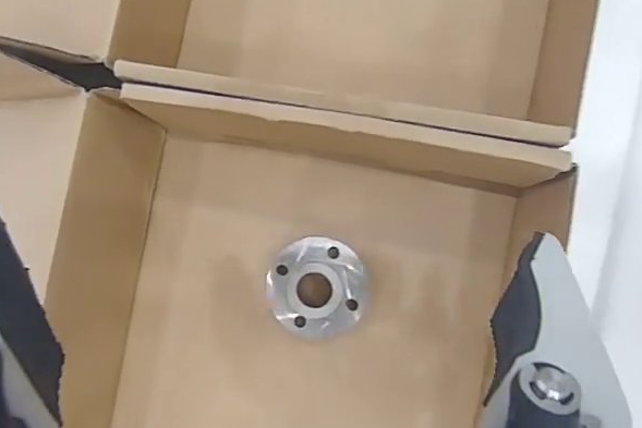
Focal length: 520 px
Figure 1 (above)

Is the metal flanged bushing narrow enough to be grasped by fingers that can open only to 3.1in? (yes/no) Yes.
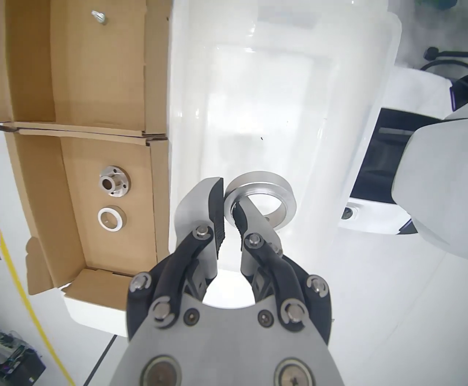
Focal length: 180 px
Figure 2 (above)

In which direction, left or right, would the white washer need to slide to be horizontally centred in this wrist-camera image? Right.
